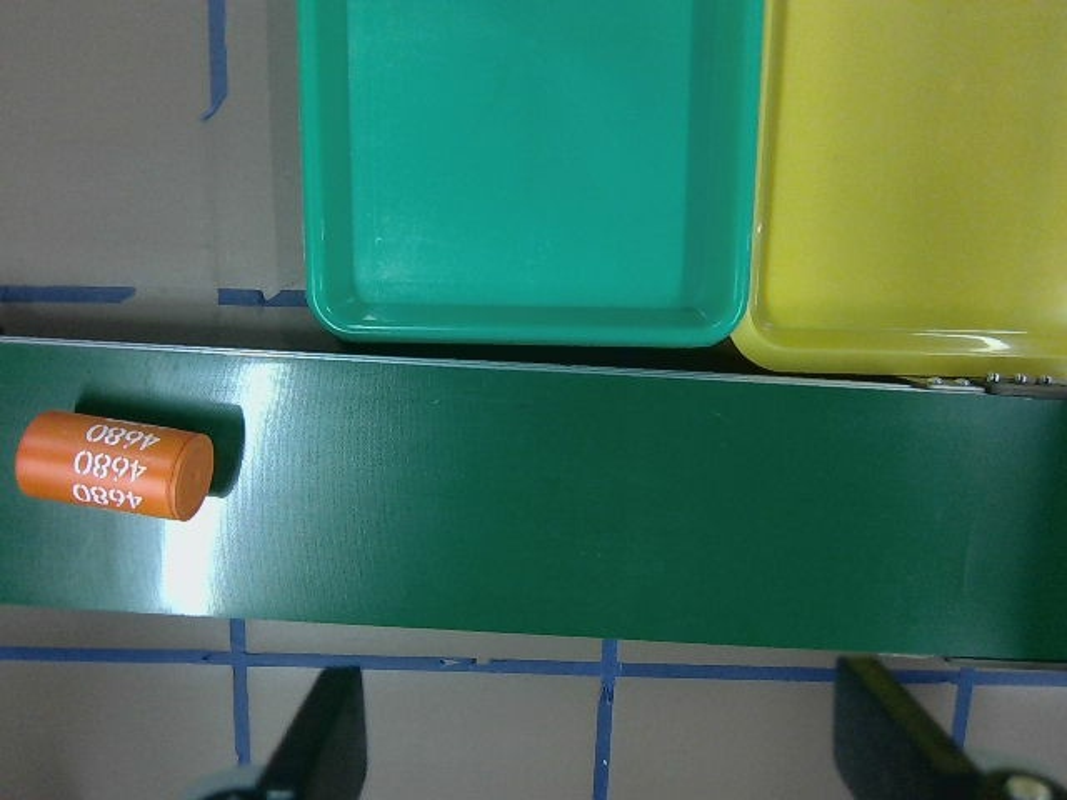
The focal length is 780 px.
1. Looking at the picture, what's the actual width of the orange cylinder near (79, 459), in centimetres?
4.4 cm
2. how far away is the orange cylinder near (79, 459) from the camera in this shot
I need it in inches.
15.4 in
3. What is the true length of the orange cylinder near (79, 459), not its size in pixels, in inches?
3.7 in
